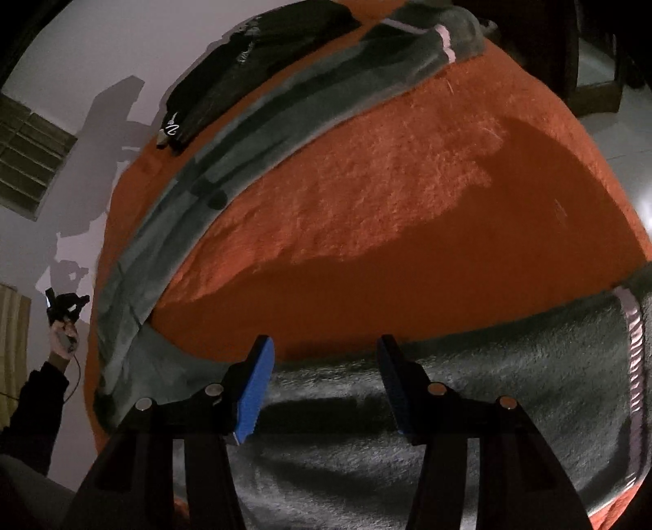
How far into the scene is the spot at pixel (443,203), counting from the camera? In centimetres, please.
17.2 centimetres.
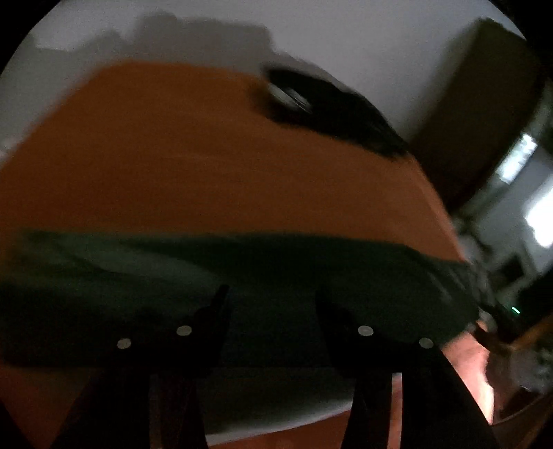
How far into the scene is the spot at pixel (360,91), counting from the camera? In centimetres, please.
100.7 centimetres.
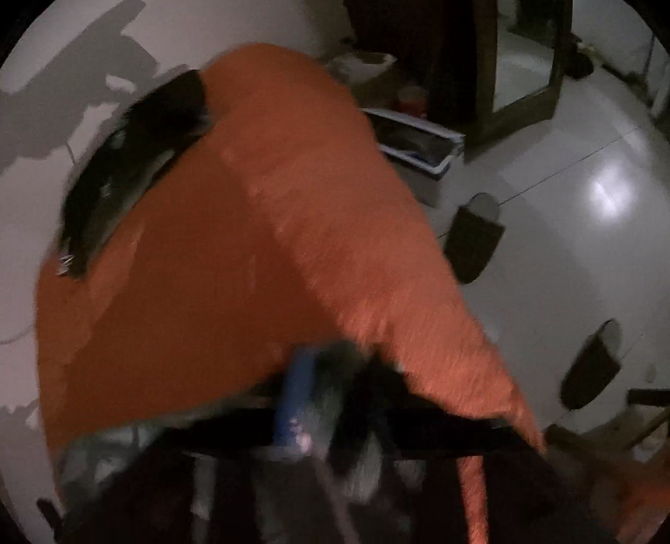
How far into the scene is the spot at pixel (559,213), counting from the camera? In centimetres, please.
55.9 centimetres.
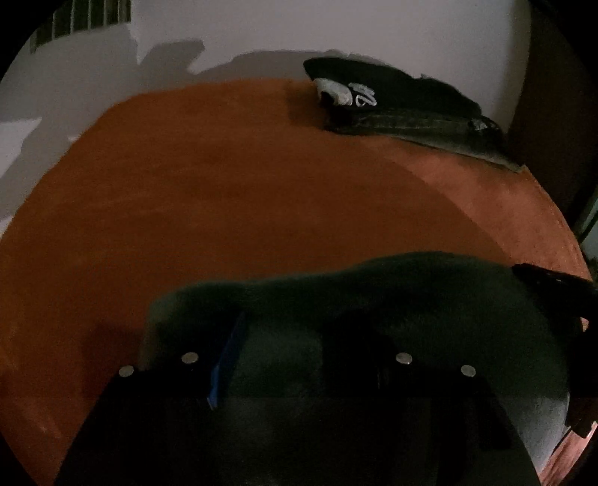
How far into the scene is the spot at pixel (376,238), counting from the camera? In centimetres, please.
21.1 centimetres.
